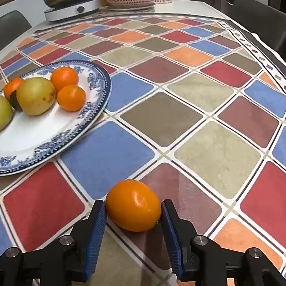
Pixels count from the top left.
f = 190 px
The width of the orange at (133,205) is 1.4 inches.
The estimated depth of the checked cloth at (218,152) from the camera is 6.5 inches.
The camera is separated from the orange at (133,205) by 4.3 inches.
